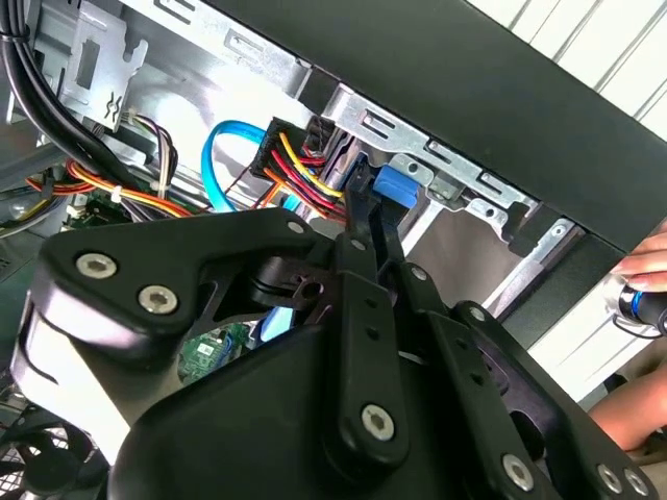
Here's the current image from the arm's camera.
| camera distance the surface at (526,385) minus the surface at (29,311) | 3 centimetres |
| camera distance the surface at (206,99) minus the surface at (329,279) | 18 centimetres |
| camera distance the surface at (433,257) minus the surface at (523,459) | 21 centimetres |
| depth at the surface at (46,360) | 7 centimetres |
| distance between the surface at (523,459) and the surface at (329,279) | 6 centimetres |
